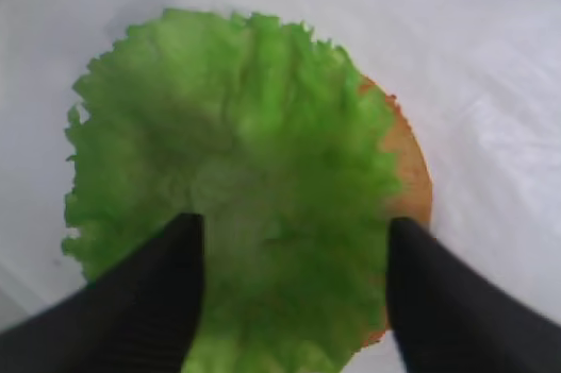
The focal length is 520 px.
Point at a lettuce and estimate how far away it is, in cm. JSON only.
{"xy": [230, 216], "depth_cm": 15.5}
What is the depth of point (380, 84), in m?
0.17
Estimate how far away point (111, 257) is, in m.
0.16
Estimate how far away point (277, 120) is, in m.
0.15
